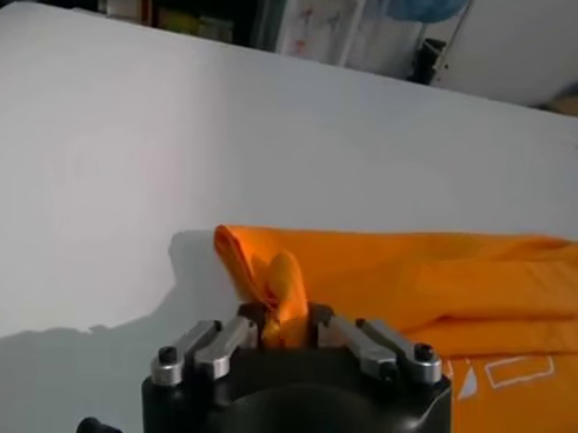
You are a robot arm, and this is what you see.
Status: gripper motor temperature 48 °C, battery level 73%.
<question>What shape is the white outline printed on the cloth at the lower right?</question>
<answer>Roughly a rectangle</answer>
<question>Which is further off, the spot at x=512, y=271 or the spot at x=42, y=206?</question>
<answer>spot at x=512, y=271</answer>
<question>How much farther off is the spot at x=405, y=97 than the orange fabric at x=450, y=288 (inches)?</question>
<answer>13.4</answer>
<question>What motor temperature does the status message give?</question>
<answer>48 °C</answer>
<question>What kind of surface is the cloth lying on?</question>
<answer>A plain white tabletop</answer>
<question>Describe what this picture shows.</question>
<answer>A black and silver gripper is pinching a fold of orange cloth that lies on a white table.</answer>
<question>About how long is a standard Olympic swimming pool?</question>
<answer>A standard Olympic swimming pool is 50 metres long.</answer>
